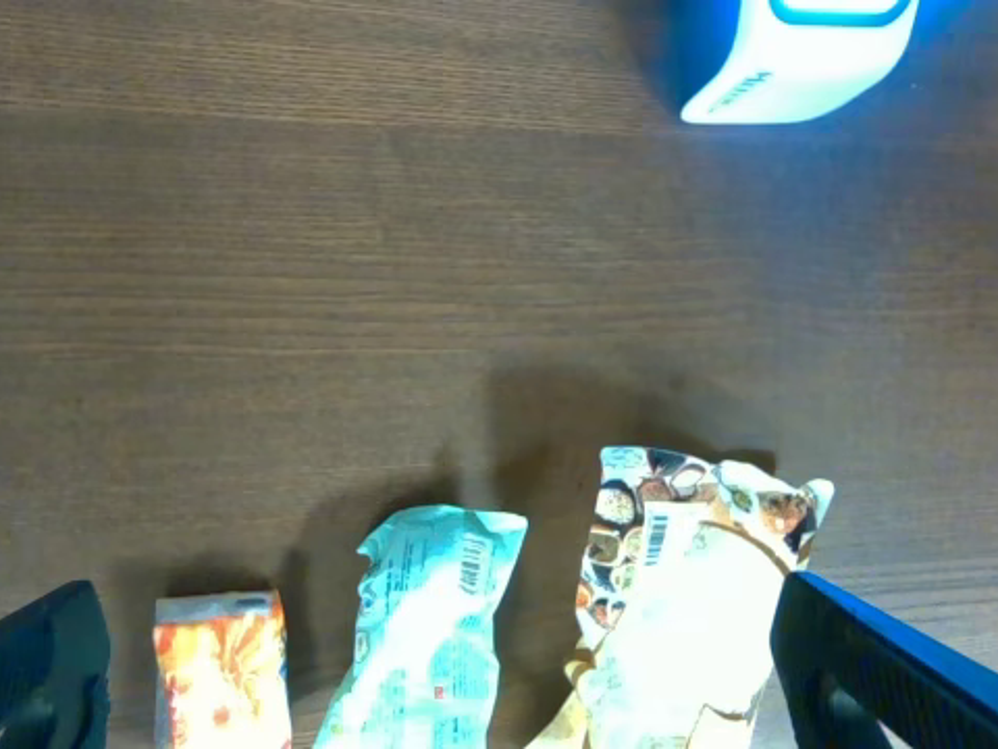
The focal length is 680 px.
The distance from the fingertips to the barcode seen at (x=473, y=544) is twenty centimetres.
